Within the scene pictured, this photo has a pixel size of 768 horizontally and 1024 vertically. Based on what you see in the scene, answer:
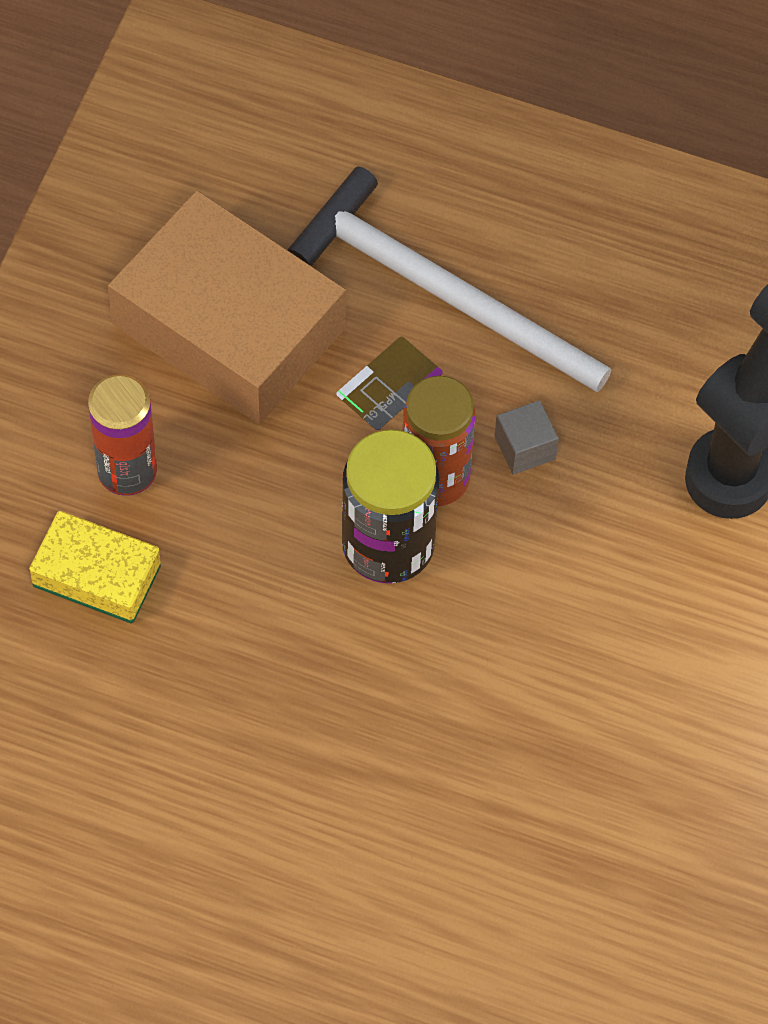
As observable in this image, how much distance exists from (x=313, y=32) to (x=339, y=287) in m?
1.09

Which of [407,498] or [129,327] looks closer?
[407,498]

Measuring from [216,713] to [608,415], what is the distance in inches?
17.89

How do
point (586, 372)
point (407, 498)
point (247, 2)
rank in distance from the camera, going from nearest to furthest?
1. point (407, 498)
2. point (586, 372)
3. point (247, 2)

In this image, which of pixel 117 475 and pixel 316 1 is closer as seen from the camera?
pixel 117 475

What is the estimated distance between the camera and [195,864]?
2717 millimetres

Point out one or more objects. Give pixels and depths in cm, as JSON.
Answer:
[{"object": "can", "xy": [123, 434], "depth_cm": 276.5}, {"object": "jar", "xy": [389, 506], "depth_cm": 270.9}]

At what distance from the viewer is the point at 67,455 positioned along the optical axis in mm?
2889

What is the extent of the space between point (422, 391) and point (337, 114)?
40.6 cm

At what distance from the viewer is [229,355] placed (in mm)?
2858

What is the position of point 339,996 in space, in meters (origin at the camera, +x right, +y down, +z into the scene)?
(-0.037, 0.399, 2.667)

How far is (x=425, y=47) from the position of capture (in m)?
3.91

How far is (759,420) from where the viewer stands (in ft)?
8.94

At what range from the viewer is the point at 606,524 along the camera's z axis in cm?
286.7

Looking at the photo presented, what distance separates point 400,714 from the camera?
2.78 meters

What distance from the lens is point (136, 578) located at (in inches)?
110.07

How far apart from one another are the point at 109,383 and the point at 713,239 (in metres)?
0.61

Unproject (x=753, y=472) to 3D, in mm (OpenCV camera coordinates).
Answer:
(324, -35, 2838)
